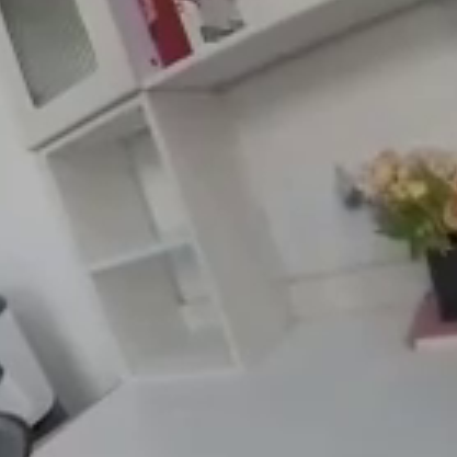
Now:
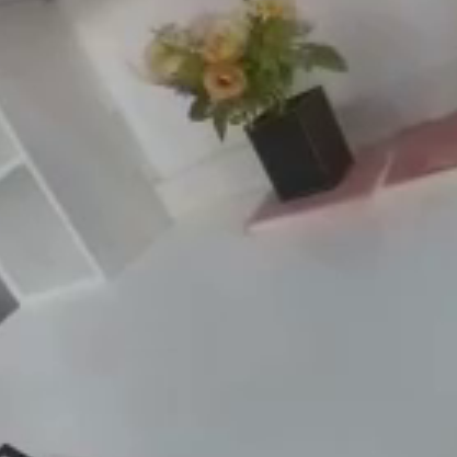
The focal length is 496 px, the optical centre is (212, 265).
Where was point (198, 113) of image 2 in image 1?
[392, 231]
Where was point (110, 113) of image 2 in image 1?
[256, 211]
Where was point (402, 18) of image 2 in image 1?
out of view
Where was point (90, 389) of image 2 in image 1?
out of view
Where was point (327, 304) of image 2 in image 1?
out of view
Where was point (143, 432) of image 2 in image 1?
out of view
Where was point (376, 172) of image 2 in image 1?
out of view
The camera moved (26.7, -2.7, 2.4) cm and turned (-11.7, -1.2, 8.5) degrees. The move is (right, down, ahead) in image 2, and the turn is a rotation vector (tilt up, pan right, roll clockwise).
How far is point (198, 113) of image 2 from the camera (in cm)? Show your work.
Same point in image 1: (392, 231)
Lens distortion: too large to triangulate
Depth ~ 59.7 cm
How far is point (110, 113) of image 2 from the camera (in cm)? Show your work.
Same point in image 1: (256, 211)
Lens distortion: too large to triangulate
Depth ~ 90.1 cm
